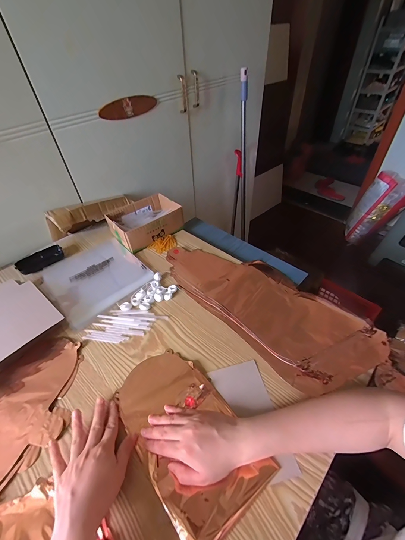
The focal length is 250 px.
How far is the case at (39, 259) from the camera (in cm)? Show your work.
Edge pixels: (18, 271), (62, 249)
Real span ~ 12.9 cm
Span in pixels = sqrt((62 - 18)**2 + (271 - 249)**2) = 49 px
Depth = focal length * real span / span in pixels = 250 * 12.9 / 49 = 65.8 cm
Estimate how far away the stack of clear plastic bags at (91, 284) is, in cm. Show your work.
Edge pixels: (57, 307), (132, 254)
Real span ~ 22.5 cm
Span in pixels = sqrt((132 - 57)**2 + (307 - 254)**2) = 92 px
Depth = focal length * real span / span in pixels = 250 * 22.5 / 92 = 61.1 cm
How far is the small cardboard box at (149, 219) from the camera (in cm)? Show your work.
Edge pixels: (114, 236), (181, 205)
Real span ~ 20.9 cm
Span in pixels = sqrt((181 - 114)**2 + (236 - 205)**2) = 74 px
Depth = focal length * real span / span in pixels = 250 * 20.9 / 74 = 70.6 cm
